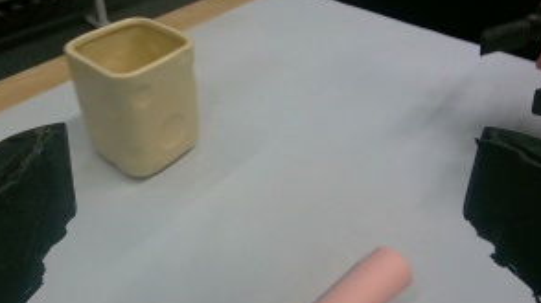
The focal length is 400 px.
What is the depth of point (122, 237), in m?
0.306
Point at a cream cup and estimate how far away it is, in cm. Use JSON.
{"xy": [135, 94], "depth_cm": 29.0}
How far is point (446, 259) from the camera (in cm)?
29.4
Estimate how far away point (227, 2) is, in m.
0.685
